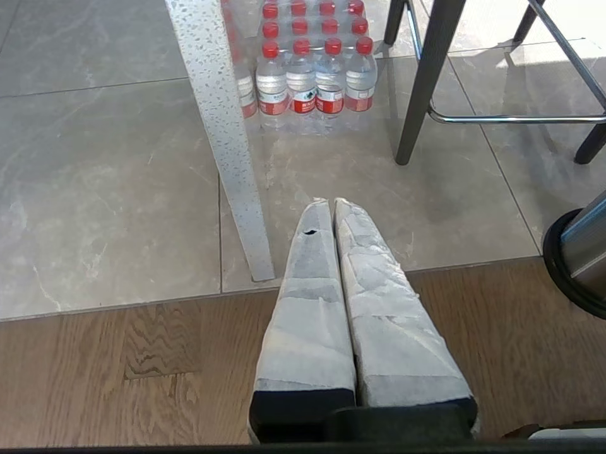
Question: So how far away from us is the spot at pixel (x=498, y=186) in this picture?
Answer: About 87.3 cm.

Question: So how far away from us is the spot at pixel (x=95, y=176) in this picture?
Answer: About 89.7 cm.

Question: So how far away from us is the spot at pixel (x=60, y=136) in this picture?
Answer: About 96.0 cm.

Question: So how far away from us is the spot at pixel (x=76, y=278) in this picture?
Answer: About 76.9 cm.

